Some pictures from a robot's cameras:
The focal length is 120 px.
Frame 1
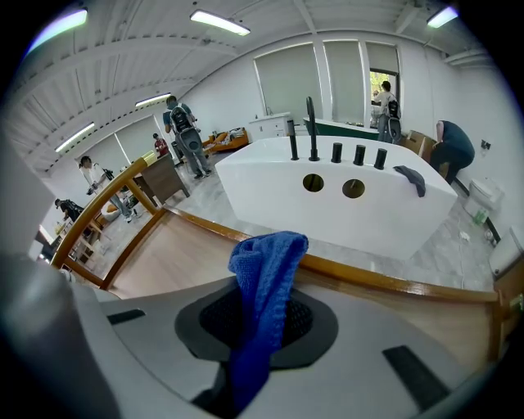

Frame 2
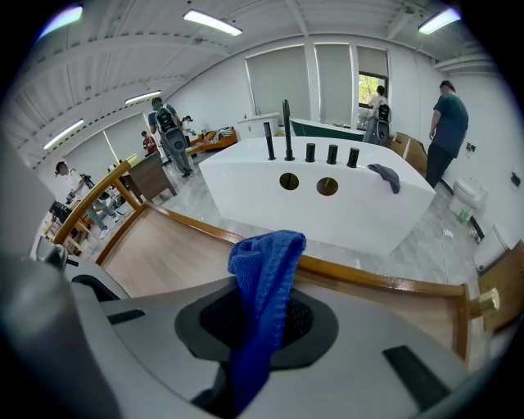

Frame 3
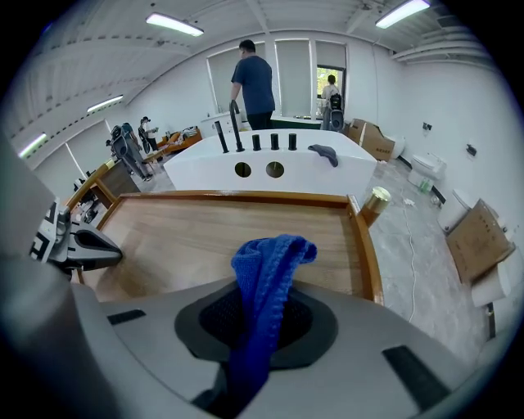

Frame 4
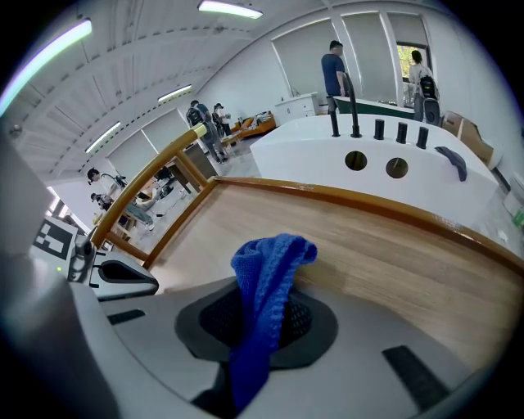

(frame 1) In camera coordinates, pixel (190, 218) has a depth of 196mm.
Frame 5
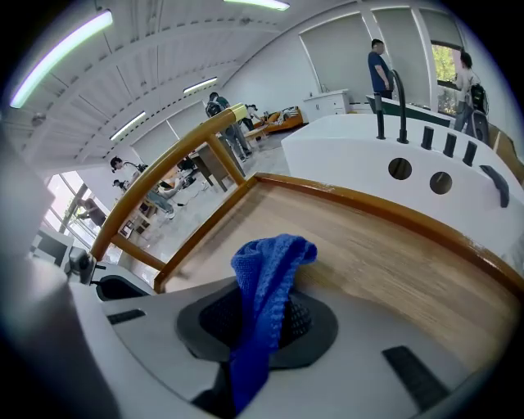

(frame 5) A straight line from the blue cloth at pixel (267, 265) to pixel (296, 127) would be 4134mm long.
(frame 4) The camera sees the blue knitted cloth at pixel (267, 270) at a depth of 77mm.
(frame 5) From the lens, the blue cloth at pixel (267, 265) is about 78mm away.
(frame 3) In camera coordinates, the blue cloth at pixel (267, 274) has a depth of 74mm.
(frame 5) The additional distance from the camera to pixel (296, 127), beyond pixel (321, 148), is 2478mm.
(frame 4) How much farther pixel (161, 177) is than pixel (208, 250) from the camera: 3846mm.
